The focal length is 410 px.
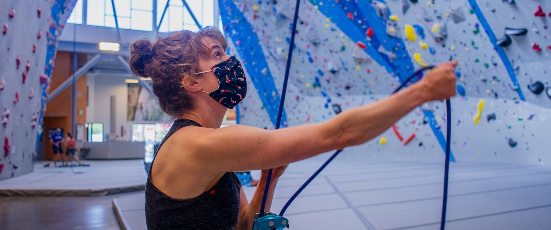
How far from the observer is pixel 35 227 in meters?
3.39

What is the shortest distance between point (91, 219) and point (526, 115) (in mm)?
5931

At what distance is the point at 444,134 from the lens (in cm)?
775

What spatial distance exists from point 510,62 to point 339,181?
3.03 m

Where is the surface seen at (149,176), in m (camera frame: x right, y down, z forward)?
(-0.30, 0.15, 0.97)

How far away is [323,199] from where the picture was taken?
3.61 m

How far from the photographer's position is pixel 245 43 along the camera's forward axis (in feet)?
32.4

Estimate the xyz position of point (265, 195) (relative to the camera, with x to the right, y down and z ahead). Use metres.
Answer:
(-0.02, 0.20, 1.03)

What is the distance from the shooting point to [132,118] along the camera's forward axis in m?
19.7

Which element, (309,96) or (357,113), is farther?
(309,96)

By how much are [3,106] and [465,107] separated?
24.8 ft

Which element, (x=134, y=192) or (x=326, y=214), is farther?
(x=134, y=192)

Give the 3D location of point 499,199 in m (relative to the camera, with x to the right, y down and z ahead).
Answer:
(1.75, 0.66, 3.11)

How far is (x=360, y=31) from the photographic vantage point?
7.33 m

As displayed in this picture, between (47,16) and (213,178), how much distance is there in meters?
8.02

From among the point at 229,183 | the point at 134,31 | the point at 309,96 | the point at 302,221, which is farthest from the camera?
the point at 134,31

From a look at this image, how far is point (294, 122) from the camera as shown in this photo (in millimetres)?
10537

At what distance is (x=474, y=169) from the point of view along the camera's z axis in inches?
217

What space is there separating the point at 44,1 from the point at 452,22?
22.0 feet

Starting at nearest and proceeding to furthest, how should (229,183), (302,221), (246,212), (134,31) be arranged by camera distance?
(229,183) → (246,212) → (302,221) → (134,31)

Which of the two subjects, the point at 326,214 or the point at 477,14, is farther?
the point at 477,14

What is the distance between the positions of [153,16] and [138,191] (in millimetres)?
11788

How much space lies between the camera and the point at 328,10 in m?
7.47
